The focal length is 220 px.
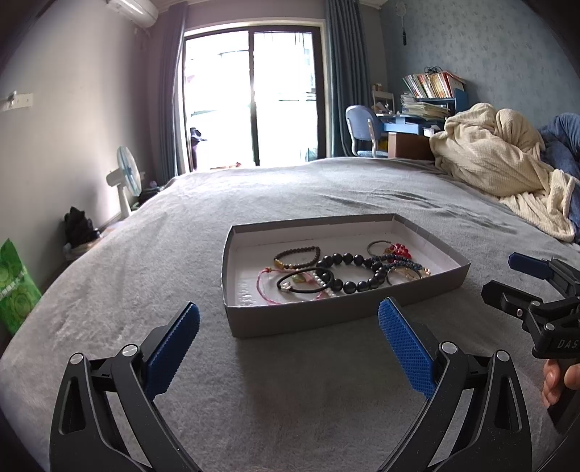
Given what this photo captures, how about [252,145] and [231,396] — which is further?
[252,145]

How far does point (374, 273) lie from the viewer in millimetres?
271

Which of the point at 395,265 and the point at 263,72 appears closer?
the point at 395,265

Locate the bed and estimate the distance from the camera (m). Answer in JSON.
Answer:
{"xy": [308, 392], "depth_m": 0.134}

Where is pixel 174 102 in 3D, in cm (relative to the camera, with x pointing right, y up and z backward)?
(-126.4, 150.5, -186.0)

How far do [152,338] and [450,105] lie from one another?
1961 mm

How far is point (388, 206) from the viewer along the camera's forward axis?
50.7 centimetres

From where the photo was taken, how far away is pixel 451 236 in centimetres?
35.8

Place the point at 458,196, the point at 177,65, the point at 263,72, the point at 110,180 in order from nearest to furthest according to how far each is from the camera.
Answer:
1. the point at 458,196
2. the point at 110,180
3. the point at 177,65
4. the point at 263,72

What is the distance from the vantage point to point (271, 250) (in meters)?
0.34

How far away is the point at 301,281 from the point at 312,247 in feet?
0.27

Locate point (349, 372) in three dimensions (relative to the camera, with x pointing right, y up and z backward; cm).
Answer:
(4.6, -10.3, -14.8)

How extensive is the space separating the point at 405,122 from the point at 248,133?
1909 millimetres

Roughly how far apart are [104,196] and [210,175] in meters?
1.18

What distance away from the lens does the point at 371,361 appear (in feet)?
0.51

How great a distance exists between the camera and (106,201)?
1306 millimetres

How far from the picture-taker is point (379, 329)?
186 millimetres

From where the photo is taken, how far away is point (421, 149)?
113.5 centimetres
